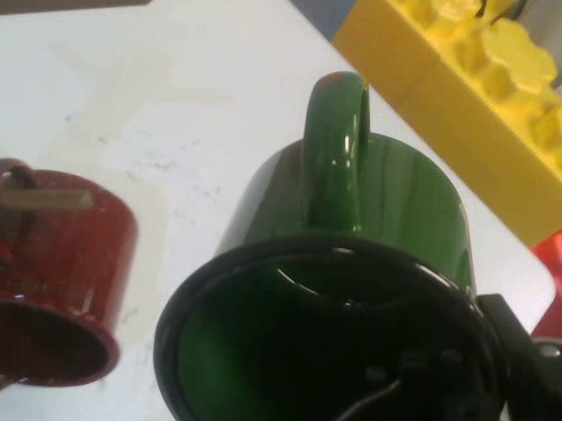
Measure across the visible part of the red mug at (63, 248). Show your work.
Real size ≈ 12.0 cm
Edge pixels: (63, 173), (63, 386)
Apparent size = 386 - 173 = 213 px
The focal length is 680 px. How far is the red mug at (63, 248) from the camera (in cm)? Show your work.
Depth = focal length · real size / apparent size = 680 · 12.0 / 213 = 38.3 cm
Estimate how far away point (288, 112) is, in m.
0.641
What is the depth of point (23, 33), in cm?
55.3
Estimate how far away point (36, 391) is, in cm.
43.1
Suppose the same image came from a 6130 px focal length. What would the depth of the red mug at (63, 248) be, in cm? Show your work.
Depth = focal length · real size / apparent size = 6130 · 12.0 / 213 = 345.4 cm
